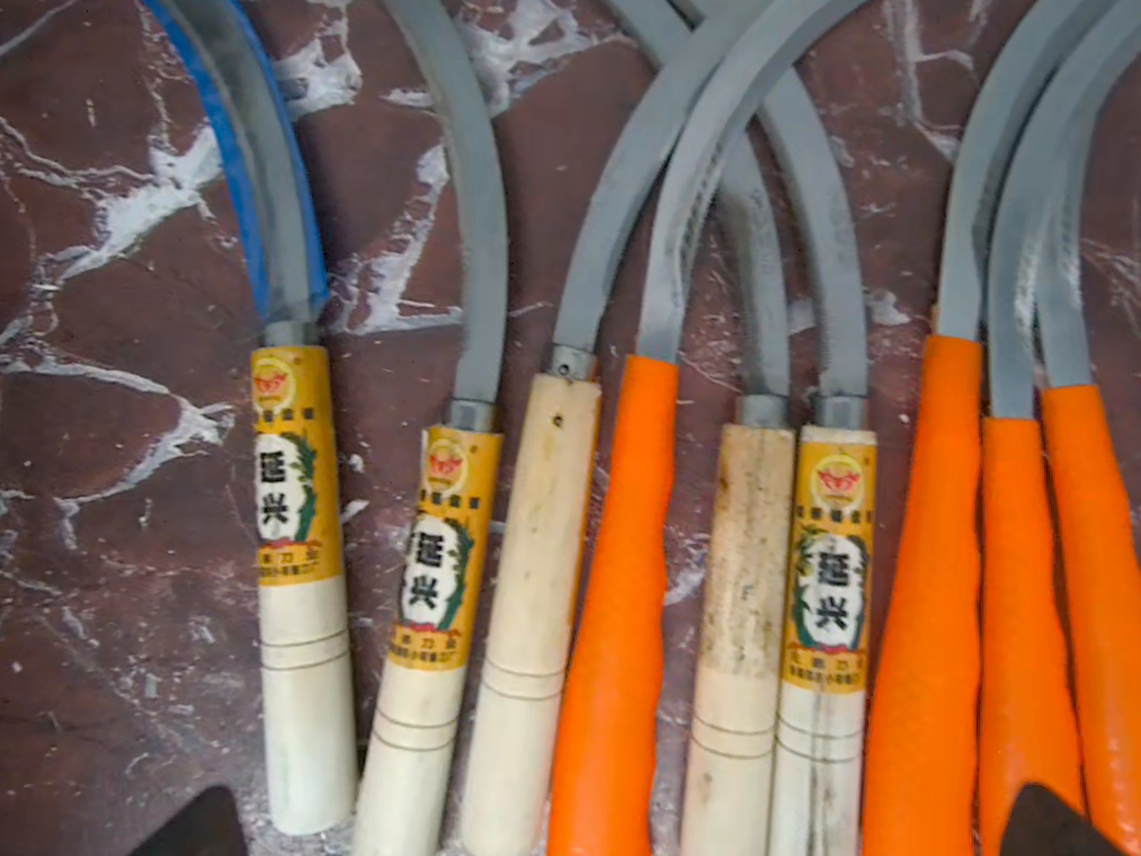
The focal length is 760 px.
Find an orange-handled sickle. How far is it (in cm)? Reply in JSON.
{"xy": [1031, 728], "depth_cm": 20.8}
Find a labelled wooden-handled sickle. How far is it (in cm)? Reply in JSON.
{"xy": [460, 451], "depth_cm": 21.5}
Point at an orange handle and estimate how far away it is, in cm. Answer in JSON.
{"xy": [617, 667], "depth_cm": 21.6}
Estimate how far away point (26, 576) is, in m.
0.24
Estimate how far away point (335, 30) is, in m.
0.24
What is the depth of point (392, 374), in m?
0.24
